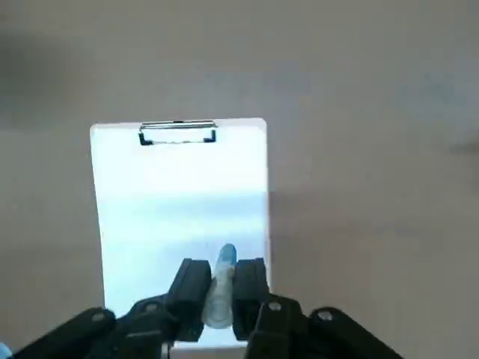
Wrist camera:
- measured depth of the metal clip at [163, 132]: 36.4 centimeters
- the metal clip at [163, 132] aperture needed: 2.8 centimeters
